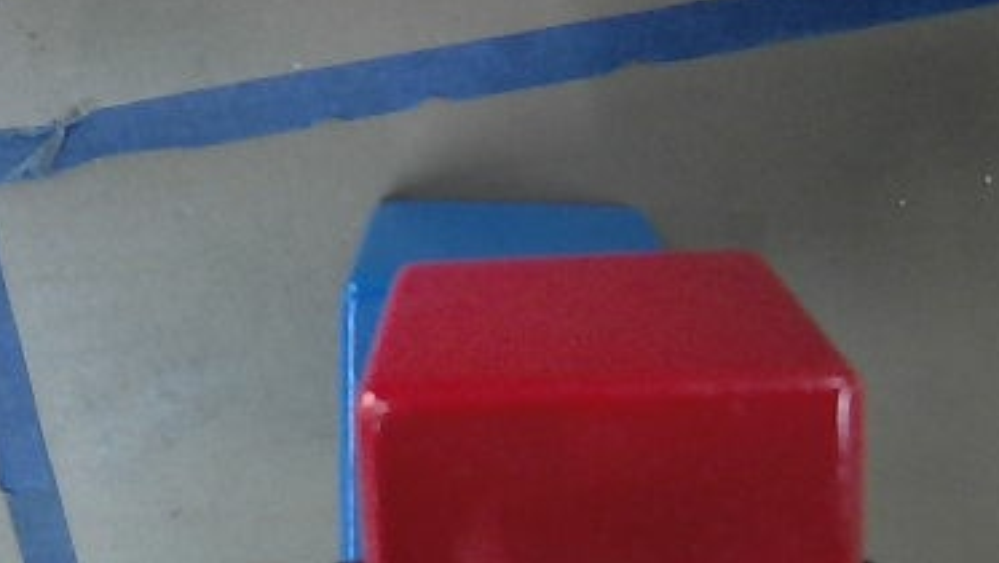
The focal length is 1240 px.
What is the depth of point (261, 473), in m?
0.23
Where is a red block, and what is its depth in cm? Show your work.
Pixel: (614, 441)
Edges: (368, 547), (860, 526)
Apparent size = sqrt((860 - 368)**2 + (547 - 526)**2) = 492 px
True size ~ 4.9 cm
Depth = focal length * true size / apparent size = 1240 * 4.9 / 492 = 12.3 cm
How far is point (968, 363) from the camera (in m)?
0.23
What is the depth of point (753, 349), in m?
0.13
